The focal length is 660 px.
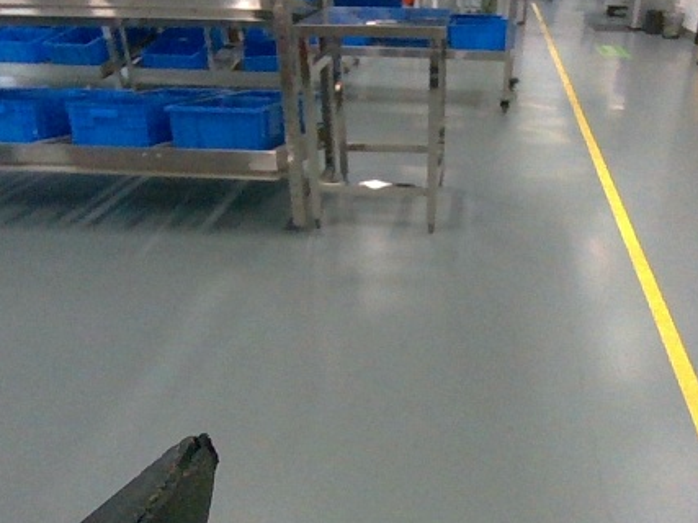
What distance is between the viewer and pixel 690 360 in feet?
5.94

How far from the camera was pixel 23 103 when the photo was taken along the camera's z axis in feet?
8.81

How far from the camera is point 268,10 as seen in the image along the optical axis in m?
2.34

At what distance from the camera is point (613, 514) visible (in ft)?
4.33

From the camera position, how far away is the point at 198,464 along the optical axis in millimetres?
94

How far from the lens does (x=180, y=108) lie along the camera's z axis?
2501 mm

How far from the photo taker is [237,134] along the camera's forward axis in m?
2.50

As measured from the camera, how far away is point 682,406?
5.334ft

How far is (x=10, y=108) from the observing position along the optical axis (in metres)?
2.69
